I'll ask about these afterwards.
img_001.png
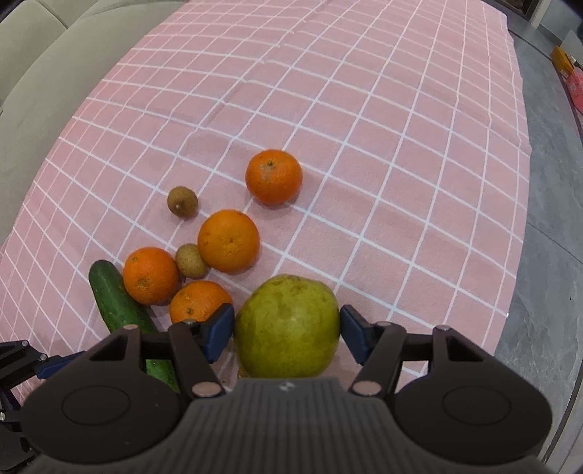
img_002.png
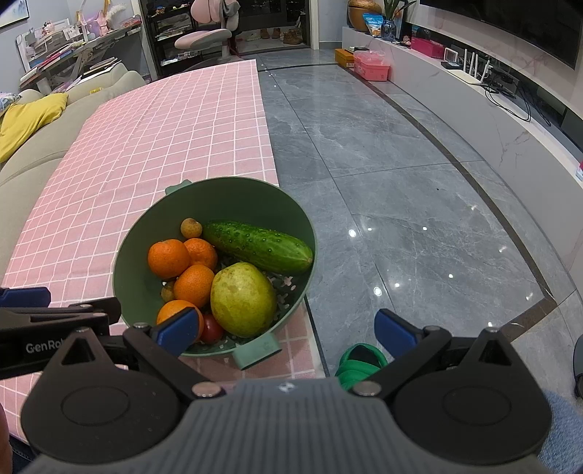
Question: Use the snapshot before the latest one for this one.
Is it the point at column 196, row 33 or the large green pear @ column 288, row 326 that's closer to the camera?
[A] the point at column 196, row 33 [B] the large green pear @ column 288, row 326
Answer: [B] the large green pear @ column 288, row 326

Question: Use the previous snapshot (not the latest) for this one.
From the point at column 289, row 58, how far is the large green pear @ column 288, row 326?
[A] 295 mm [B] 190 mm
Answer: [A] 295 mm

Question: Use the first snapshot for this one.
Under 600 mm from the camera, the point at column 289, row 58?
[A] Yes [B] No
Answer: [A] Yes

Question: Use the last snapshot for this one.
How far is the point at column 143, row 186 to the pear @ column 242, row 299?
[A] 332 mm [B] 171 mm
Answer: [A] 332 mm

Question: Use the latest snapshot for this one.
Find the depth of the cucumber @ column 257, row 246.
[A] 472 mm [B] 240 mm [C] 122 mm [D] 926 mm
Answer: [B] 240 mm

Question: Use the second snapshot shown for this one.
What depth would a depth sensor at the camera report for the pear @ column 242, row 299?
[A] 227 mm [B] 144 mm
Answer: [A] 227 mm

